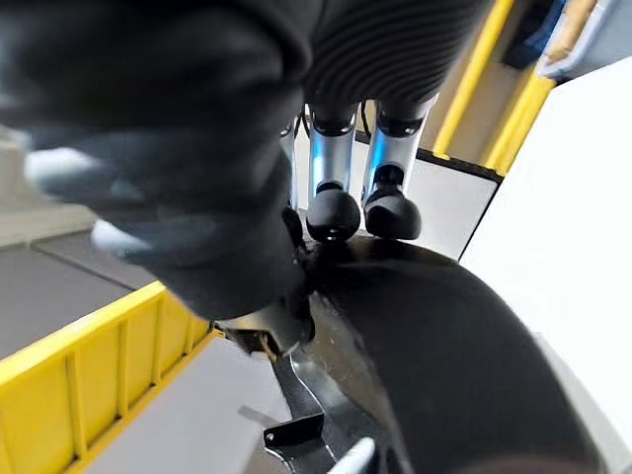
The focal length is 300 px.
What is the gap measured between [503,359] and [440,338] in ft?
0.06

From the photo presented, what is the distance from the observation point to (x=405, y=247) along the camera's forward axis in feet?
0.35

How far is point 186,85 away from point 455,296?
90 millimetres

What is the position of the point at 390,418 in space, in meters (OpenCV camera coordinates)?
(0.022, 0.045, 0.079)

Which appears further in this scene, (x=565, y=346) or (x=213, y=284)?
(x=565, y=346)

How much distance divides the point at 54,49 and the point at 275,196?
45mm

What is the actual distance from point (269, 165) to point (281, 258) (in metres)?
0.03

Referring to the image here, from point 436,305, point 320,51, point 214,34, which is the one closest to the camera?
point 214,34

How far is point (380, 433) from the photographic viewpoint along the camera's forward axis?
0.277 feet

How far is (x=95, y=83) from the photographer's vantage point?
0.147 feet

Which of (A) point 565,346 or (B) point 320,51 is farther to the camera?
(A) point 565,346

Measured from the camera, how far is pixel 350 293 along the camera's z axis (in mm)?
88

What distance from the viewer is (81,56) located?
0.138 feet

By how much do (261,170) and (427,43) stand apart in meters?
0.05

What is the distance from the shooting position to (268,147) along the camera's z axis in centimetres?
6.4

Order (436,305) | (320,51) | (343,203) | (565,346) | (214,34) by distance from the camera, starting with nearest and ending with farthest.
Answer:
1. (214,34)
2. (320,51)
3. (436,305)
4. (343,203)
5. (565,346)

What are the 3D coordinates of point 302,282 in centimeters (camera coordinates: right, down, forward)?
(-0.2, 1.0, 8.7)

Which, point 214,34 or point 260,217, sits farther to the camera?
point 260,217

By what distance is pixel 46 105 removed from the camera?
0.148 ft

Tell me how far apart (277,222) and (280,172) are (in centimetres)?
1.3

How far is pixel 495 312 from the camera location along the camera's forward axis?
0.297ft

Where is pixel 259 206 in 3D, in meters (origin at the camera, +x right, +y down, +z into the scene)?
(-0.012, -0.010, 0.070)

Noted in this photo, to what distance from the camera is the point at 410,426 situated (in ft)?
0.27
